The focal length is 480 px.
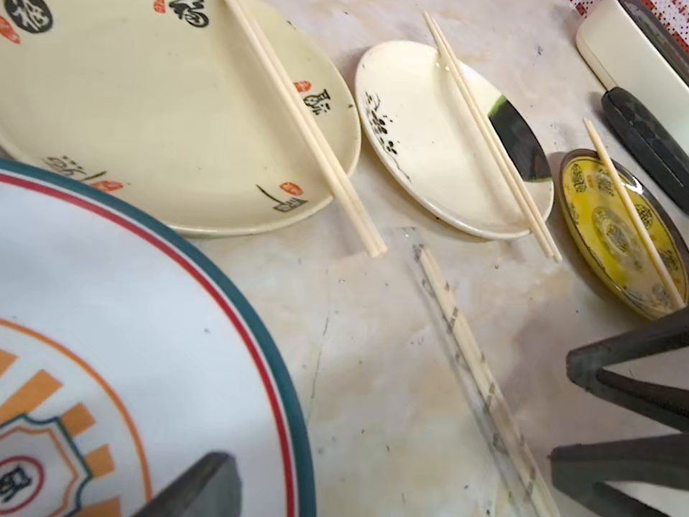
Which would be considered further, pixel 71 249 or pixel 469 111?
pixel 469 111

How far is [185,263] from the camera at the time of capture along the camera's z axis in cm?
18.4

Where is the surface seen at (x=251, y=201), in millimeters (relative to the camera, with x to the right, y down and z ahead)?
(-36, -24, 220)

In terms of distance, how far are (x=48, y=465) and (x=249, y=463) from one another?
0.049 metres

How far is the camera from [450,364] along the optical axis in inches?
8.84

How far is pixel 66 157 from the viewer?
0.199m

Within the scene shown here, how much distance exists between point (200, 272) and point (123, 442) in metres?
0.050

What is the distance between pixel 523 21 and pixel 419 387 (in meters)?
0.431

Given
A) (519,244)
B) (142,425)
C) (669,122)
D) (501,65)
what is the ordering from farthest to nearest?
(669,122) > (501,65) > (519,244) > (142,425)

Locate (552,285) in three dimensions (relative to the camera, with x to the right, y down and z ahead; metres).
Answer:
(0.131, 0.016, 0.286)

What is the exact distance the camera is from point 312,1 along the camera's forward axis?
325mm

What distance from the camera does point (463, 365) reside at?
0.748 feet

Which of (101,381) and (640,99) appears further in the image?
(640,99)

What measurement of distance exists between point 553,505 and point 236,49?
0.258 metres

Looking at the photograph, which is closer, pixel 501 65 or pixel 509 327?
pixel 509 327

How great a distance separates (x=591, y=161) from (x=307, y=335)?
11.32 inches

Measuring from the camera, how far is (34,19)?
0.719 feet

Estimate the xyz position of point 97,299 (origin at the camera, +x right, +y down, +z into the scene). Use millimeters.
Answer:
(-72, 10, 176)

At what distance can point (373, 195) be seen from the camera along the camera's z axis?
0.850 feet

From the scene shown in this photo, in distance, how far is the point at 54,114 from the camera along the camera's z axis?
0.207m

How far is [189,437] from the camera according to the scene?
0.552 ft

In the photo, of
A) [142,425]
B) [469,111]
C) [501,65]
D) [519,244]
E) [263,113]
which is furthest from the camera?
[501,65]

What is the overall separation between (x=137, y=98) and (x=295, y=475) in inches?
6.18
